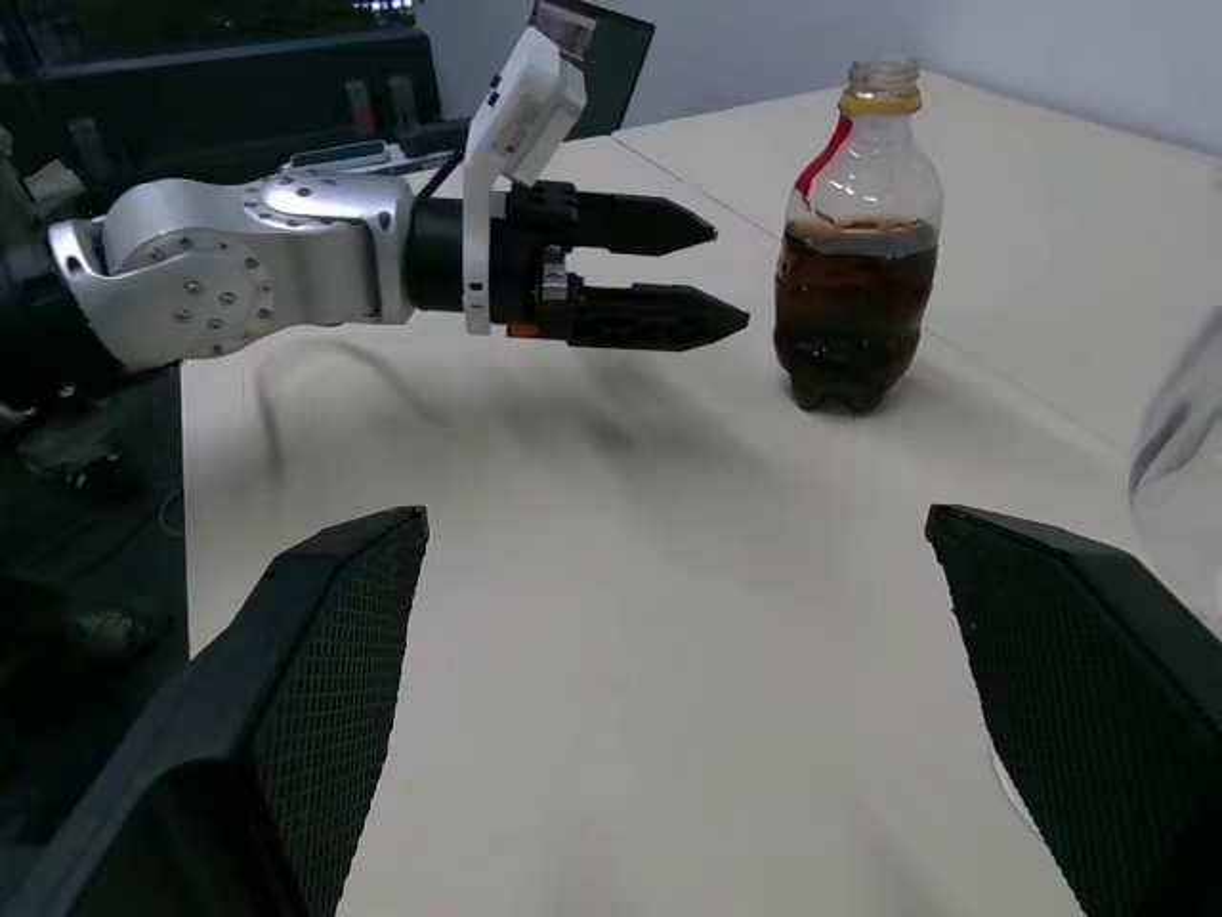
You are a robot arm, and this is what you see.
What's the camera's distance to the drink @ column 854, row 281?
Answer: 318 mm
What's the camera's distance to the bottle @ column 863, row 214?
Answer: 307 mm
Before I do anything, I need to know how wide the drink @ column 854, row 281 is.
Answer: 63 mm
